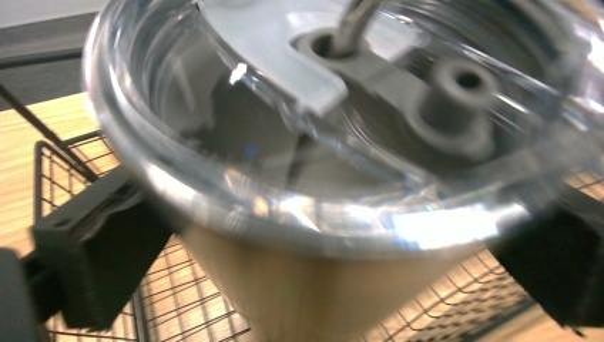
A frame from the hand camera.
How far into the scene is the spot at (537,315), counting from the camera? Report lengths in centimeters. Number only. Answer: 18.1
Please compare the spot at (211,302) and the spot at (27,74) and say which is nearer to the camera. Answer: spot at (211,302)
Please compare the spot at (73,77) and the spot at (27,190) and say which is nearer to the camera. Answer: spot at (27,190)
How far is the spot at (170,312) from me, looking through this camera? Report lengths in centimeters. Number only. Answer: 17.7
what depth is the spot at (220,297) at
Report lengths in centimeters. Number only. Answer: 18.2
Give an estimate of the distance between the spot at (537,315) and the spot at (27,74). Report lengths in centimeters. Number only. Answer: 163.8
